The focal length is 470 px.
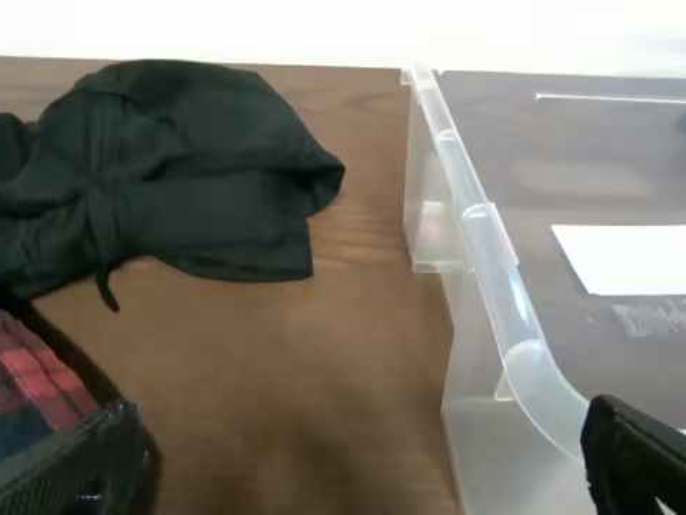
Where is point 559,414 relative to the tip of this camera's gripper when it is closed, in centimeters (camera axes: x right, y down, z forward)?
(5.7, 0.8, 2.6)

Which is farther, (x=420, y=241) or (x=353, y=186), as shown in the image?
(x=353, y=186)

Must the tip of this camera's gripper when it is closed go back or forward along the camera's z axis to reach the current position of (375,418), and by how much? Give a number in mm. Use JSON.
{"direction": "forward", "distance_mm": 147}

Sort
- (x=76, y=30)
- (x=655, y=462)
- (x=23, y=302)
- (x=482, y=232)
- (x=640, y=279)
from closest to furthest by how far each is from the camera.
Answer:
(x=655, y=462), (x=482, y=232), (x=23, y=302), (x=640, y=279), (x=76, y=30)

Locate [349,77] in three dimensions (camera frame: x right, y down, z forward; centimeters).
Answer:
(0.8, -21.2, 54.8)

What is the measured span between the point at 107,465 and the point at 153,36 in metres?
0.56

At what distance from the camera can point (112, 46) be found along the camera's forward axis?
53.1 cm

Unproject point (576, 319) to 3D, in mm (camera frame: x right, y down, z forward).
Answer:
(147, 39, 287)

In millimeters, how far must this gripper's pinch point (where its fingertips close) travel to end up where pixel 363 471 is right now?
145

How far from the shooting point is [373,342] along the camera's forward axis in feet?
0.91

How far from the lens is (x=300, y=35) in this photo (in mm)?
537

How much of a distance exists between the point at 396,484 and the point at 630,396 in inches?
5.52

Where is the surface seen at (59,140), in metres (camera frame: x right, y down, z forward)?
(-0.205, -0.084, 0.336)

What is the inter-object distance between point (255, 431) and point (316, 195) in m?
0.19

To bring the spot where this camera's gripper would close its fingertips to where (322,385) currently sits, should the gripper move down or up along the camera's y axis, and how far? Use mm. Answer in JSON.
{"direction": "down", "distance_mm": 36}

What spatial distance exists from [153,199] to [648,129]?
1.126ft

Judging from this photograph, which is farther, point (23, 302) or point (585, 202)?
point (585, 202)

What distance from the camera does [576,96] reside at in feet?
0.99

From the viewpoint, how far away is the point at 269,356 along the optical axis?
0.872 ft

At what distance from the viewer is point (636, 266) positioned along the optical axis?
324mm

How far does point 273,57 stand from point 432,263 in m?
0.36

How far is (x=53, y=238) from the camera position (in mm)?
270

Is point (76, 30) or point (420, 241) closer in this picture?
point (420, 241)

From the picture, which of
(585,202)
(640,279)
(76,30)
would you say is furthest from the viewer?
(76,30)

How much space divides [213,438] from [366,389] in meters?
0.08

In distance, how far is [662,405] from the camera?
248mm

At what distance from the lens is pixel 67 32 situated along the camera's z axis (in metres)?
0.52
